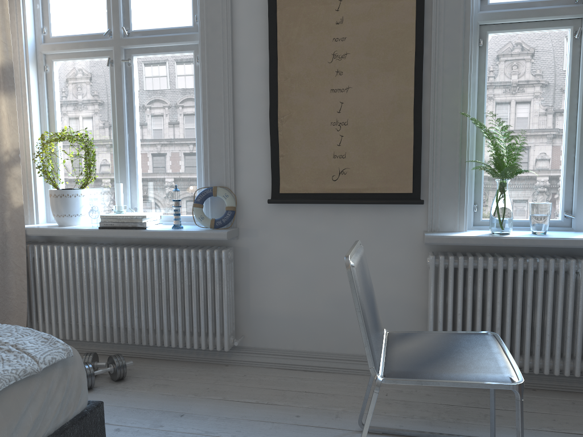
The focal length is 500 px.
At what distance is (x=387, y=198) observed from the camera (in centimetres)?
251

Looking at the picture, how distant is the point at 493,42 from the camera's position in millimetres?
2469

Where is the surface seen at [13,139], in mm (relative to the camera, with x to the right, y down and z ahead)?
(-1499, -479, 2726)

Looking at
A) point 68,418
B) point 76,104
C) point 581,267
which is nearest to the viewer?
point 68,418

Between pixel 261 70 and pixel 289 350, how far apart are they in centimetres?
149

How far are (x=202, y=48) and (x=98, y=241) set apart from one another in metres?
1.24

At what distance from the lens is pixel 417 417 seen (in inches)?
84.9

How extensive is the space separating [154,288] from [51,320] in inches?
28.2

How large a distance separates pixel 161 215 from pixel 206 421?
126 cm

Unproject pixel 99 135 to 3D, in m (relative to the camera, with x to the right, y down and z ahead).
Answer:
(-1.13, -0.55, 2.99)

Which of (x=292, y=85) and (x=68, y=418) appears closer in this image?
(x=68, y=418)

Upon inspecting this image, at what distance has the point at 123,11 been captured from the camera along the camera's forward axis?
2843 mm

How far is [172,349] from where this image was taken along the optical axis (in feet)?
9.40

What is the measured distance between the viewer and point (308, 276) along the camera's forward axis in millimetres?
2674

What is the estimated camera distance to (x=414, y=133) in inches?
96.2

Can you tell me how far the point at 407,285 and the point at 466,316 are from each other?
0.31 meters

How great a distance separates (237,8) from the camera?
2.60m

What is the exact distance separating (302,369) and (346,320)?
351mm

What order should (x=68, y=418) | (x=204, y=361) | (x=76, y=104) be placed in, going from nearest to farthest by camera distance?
(x=68, y=418)
(x=204, y=361)
(x=76, y=104)

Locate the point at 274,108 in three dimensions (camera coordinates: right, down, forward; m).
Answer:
(-0.09, -0.61, 2.57)

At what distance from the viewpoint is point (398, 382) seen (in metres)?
1.48

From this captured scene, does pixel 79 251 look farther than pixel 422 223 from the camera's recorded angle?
Yes

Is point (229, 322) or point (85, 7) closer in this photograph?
point (229, 322)
